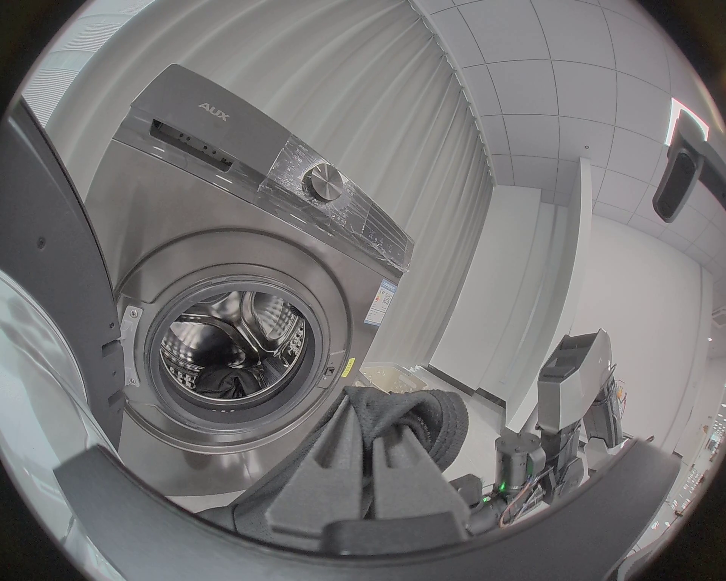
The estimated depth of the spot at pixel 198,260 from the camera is 21 centimeters.
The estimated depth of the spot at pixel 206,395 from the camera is 34 centimeters.
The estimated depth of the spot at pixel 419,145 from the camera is 112 centimeters.
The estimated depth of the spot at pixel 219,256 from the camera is 23 centimeters.
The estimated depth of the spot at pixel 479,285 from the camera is 230 centimeters.
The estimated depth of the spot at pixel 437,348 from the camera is 241 centimeters.
